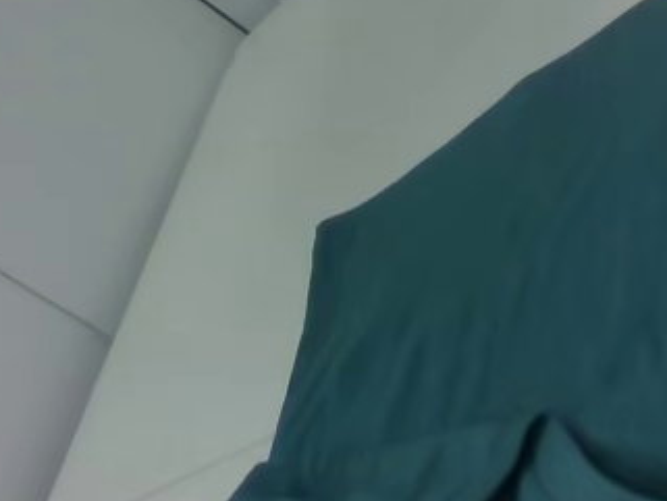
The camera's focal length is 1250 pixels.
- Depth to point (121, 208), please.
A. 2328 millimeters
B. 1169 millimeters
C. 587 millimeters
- B
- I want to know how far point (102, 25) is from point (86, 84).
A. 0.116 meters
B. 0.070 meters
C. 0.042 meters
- B
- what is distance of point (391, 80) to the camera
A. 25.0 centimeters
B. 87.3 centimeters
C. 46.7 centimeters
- B
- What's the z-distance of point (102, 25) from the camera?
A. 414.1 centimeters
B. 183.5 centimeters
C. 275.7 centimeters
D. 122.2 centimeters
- D
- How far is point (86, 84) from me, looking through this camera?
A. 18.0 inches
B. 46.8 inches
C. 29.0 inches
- B
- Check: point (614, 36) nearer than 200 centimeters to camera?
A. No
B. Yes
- B
